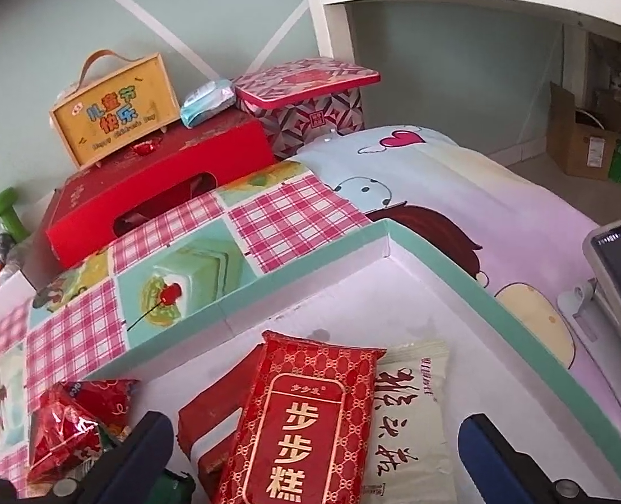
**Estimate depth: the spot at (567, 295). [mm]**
184

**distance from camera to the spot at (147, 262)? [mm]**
295

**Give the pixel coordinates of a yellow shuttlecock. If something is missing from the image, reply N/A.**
N/A

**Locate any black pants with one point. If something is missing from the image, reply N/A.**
N/A

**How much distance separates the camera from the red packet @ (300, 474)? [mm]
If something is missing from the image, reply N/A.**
111

